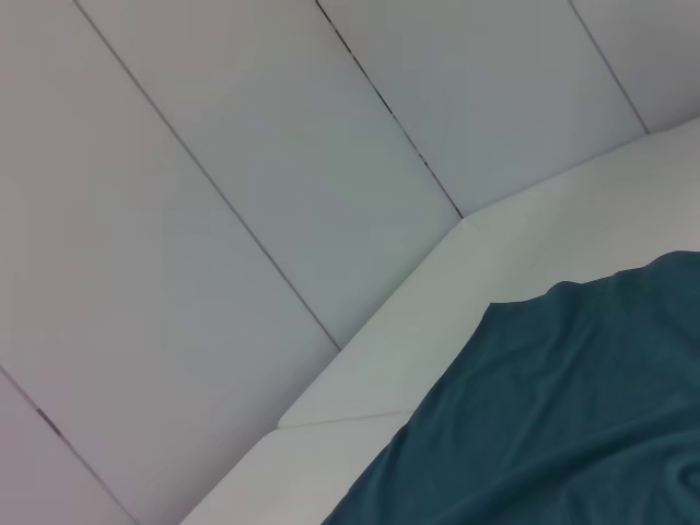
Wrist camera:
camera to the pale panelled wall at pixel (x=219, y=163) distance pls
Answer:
Around 106 cm.
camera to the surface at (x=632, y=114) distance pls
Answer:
Around 99 cm.
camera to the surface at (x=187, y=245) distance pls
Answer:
Around 102 cm.
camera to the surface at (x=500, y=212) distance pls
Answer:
Around 115 cm.
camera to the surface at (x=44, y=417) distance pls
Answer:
Around 89 cm.
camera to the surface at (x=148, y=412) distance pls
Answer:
Around 96 cm.
